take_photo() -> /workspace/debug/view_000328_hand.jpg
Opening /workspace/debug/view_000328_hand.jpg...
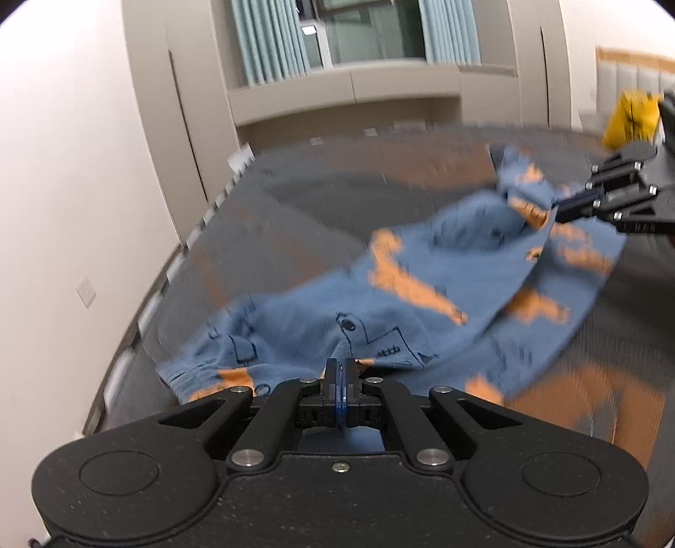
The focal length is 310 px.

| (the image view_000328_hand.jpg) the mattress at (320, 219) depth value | 45.4cm |
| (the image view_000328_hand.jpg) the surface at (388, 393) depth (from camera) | 9.7cm |
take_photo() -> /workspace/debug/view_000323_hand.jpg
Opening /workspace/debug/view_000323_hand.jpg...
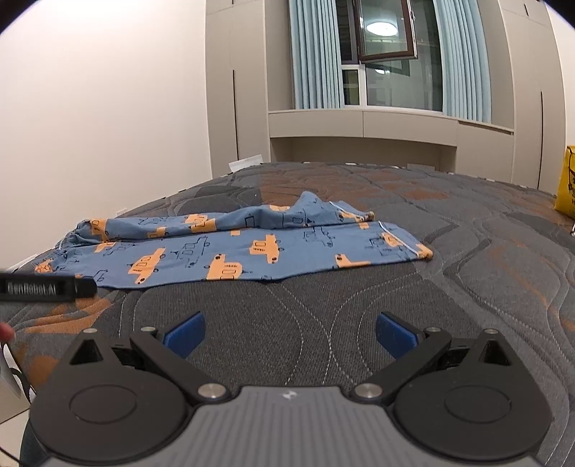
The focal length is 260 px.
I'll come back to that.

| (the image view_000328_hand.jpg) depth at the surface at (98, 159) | 104.0cm |
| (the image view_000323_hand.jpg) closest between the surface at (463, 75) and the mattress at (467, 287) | the mattress at (467, 287) |
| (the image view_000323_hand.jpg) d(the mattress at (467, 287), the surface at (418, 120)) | 168.6cm |
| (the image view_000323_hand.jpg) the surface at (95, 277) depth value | 31.3cm |
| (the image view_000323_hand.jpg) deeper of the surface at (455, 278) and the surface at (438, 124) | the surface at (438, 124) |
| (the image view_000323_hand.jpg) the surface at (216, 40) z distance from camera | 166.8cm |
